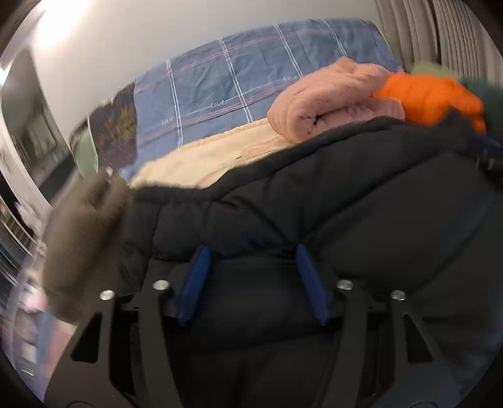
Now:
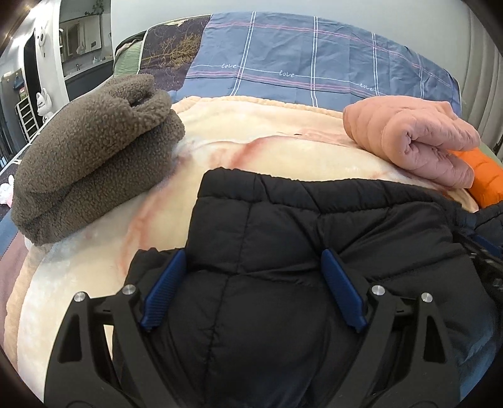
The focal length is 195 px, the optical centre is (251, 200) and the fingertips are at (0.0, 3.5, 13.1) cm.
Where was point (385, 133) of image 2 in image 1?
[288, 126]
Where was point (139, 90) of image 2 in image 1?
[96, 186]
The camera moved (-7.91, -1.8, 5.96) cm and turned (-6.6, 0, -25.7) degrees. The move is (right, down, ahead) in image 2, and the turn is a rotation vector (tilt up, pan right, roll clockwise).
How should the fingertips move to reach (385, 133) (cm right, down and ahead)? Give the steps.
Match in image 1: (288, 126)
Lens distortion: too large to triangulate
Depth ≈ 21.1 cm
Right of the camera ≈ 18.7 cm
Down from the camera ≈ -9.3 cm
From the fingertips = (right, down, depth) - fingertips = (18.7, -9.3, 21.1) - (0.0, 3.5, 13.1) = (18.7, -12.8, 8.0) cm
Is that point where the fingertips would close? no
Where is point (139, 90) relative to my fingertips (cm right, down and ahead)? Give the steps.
Match in image 1: (96, 186)
Lens distortion: too large to triangulate
Depth ≈ 20.5 cm
Right of the camera ≈ -15.6 cm
Down from the camera ≈ -15.4 cm
From the fingertips = (right, down, depth) - fingertips = (-15.6, -15.4, 20.5) - (0.0, 3.5, 13.1) = (-15.6, -18.9, 7.4) cm
Is that point where the fingertips would close? no
